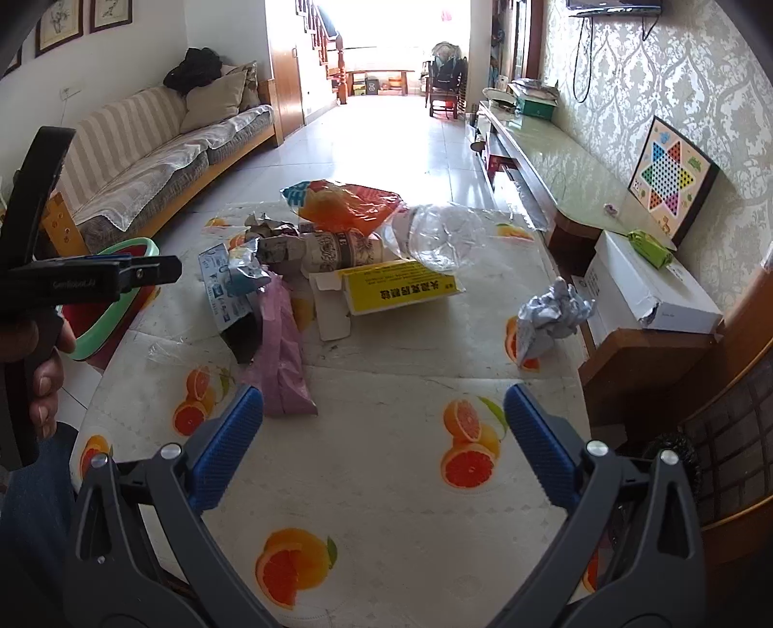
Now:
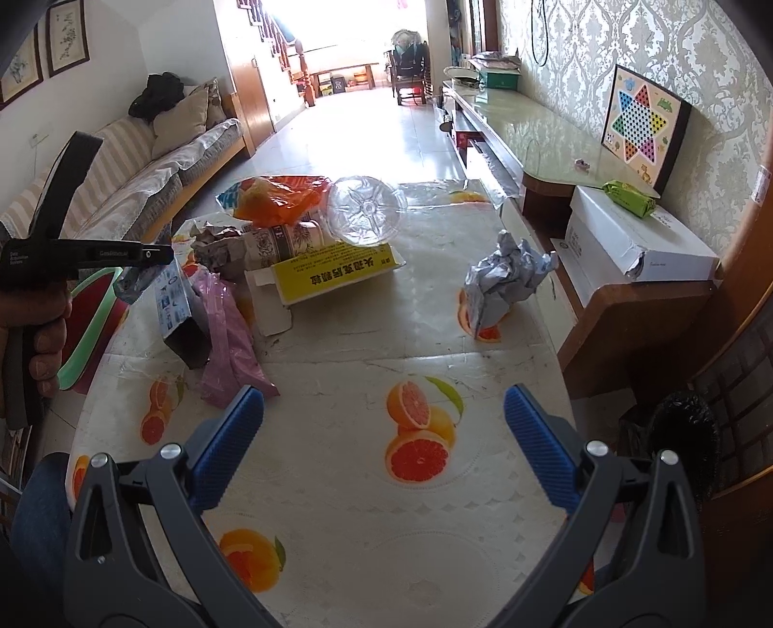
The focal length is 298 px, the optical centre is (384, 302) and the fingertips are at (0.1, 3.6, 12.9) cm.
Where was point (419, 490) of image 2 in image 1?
[468, 495]
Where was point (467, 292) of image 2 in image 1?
[520, 325]
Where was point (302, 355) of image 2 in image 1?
[361, 363]
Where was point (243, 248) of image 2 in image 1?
[304, 249]
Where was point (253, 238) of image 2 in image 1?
[316, 241]
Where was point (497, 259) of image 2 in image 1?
[549, 300]
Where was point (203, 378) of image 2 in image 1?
[249, 374]
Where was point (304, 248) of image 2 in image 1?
[365, 258]
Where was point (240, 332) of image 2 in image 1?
[292, 332]
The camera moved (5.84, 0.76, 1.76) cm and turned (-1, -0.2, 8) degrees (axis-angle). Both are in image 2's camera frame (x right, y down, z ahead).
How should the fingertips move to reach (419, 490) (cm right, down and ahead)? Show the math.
Same point in image 1: (468, 495)
Lens distortion: too large to triangulate
Estimated depth ≈ 16.2 cm
Right of the camera ≈ 2.2 cm
Down from the camera ≈ 12.0 cm
Offset = (right, down, depth) − fingertips = (2.2, 12.0, 16.2) − (0.1, 3.6, 12.9) = (2.1, 8.4, 3.3) cm
Is that point where the fingertips would close? no
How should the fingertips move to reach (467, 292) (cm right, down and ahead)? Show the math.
Same point in image 1: (520, 325)
Lens distortion: too large to triangulate
Estimated depth ≈ 23.2 cm
Right of the camera ≈ 6.7 cm
Down from the camera ≈ -0.9 cm
Offset = (right, down, depth) − fingertips = (6.7, -0.9, 23.2) − (0.1, 3.6, 12.9) = (6.6, -4.5, 10.3) cm
Is that point where the fingertips would close? no
